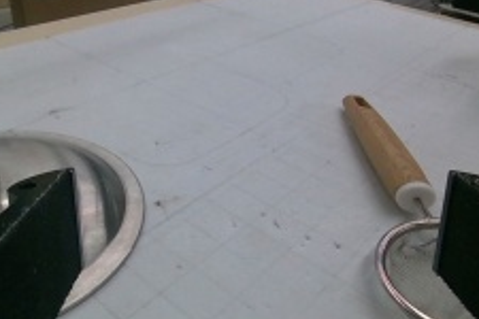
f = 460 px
Edge to edge, how wide is the handle at column 405, row 183?
22 millimeters

Where along the depth axis is the handle at column 405, row 183, counting from the camera?
231 millimeters

